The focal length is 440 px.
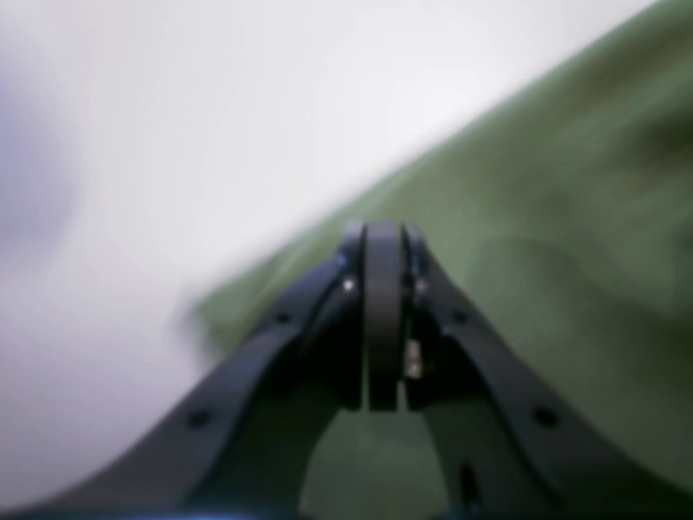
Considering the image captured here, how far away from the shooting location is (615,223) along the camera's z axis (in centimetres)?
17.3

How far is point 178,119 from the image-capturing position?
0.719 feet

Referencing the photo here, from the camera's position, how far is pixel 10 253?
23.9cm

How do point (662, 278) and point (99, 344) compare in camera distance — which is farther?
point (99, 344)

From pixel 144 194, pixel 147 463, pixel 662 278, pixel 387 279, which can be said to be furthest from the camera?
pixel 144 194

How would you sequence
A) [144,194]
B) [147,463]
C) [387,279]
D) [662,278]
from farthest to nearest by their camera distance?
[144,194] > [662,278] > [387,279] > [147,463]

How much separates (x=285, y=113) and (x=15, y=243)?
6.15 inches

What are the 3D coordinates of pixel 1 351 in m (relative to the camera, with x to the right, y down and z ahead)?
(-0.176, 0.047, 0.237)

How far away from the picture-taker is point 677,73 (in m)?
0.171

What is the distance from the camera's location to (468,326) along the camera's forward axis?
0.081 meters

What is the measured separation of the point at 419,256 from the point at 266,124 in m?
0.132

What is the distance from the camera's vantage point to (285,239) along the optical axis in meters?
0.204

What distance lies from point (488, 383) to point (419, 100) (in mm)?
152

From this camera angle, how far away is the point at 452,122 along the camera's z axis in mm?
187

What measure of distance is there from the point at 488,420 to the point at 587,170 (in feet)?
0.482

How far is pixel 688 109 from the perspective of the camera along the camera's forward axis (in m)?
0.167

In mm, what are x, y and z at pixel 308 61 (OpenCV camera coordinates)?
(-16, -89, 204)

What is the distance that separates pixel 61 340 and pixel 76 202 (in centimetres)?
6.8

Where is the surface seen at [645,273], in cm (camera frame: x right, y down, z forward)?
(12.0, 0.5, 16.9)

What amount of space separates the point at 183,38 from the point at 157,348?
148mm

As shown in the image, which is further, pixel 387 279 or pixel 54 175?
pixel 54 175

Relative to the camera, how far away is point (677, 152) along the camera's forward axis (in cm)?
16.9

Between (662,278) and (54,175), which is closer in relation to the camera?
(662,278)
